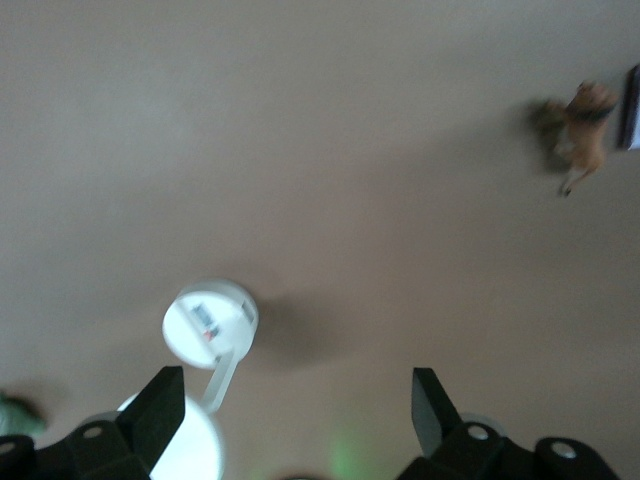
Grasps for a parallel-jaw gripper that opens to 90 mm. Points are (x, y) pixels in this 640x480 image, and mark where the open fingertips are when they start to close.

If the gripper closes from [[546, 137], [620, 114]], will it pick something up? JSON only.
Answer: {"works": true}

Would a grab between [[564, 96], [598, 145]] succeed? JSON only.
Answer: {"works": false, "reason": "slips"}

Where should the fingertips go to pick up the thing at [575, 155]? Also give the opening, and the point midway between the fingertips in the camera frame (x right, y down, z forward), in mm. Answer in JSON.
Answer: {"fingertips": [[549, 148], [619, 116]], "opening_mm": 70, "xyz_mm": [264, -113, 390]}

